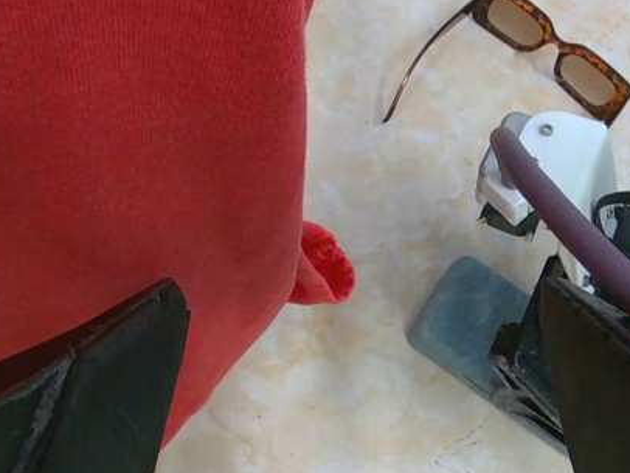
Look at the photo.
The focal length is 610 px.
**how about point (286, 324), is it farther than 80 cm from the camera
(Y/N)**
N.

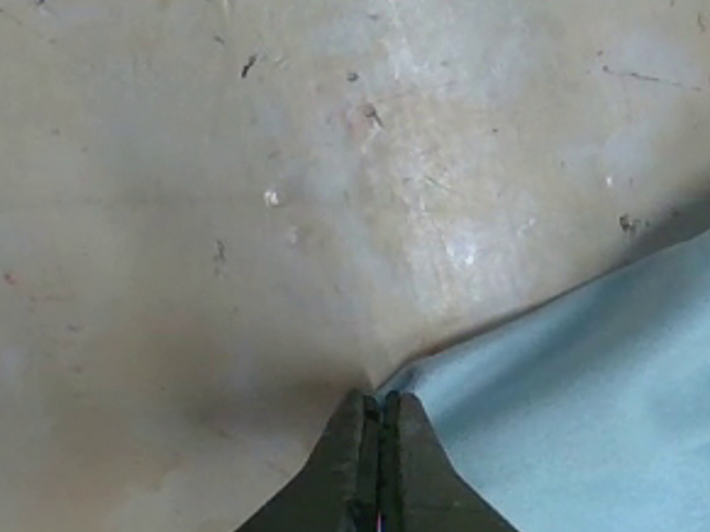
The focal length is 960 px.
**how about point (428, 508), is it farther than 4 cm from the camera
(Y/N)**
Y.

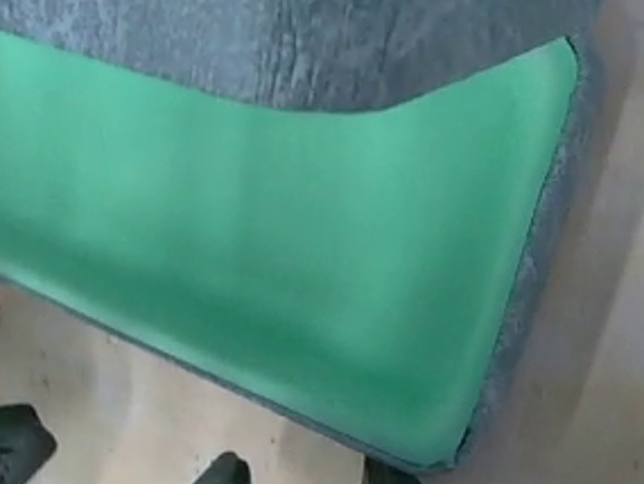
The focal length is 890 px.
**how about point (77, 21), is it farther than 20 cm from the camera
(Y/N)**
N.

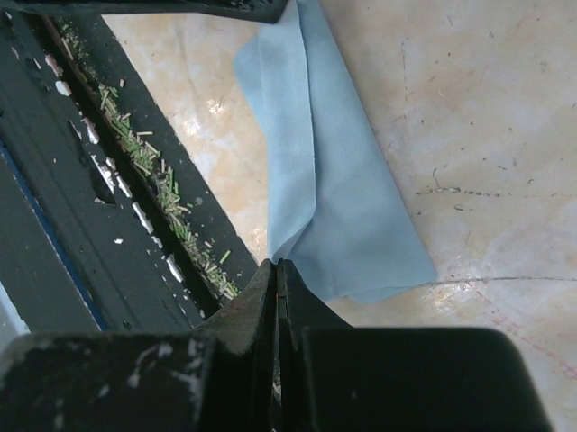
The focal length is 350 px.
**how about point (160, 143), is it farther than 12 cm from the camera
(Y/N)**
Y.

